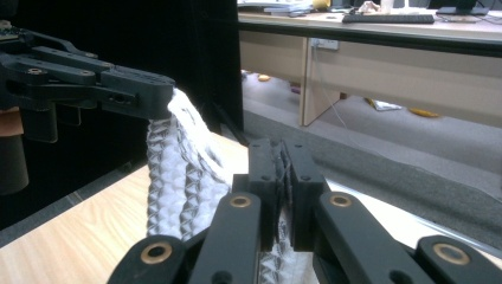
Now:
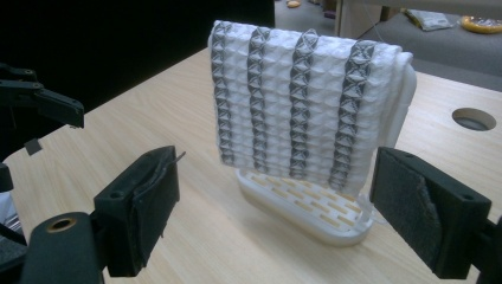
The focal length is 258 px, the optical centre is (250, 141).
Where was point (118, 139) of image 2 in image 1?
[61, 269]
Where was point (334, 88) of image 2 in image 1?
out of view
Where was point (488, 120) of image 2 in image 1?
hidden
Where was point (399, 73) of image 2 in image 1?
out of view
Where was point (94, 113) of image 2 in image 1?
[40, 230]
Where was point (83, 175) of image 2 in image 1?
out of view
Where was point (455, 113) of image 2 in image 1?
hidden
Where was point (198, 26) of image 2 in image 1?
hidden
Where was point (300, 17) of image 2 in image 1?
[269, 90]
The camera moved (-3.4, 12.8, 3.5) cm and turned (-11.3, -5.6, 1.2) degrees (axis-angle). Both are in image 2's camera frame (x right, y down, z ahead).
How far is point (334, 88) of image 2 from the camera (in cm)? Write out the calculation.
Match in image 1: out of view, so can't triangulate
Depth ≈ 16.0 cm
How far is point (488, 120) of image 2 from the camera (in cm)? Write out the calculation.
Match in image 1: hidden, so can't triangulate
Depth ≈ 35.8 cm
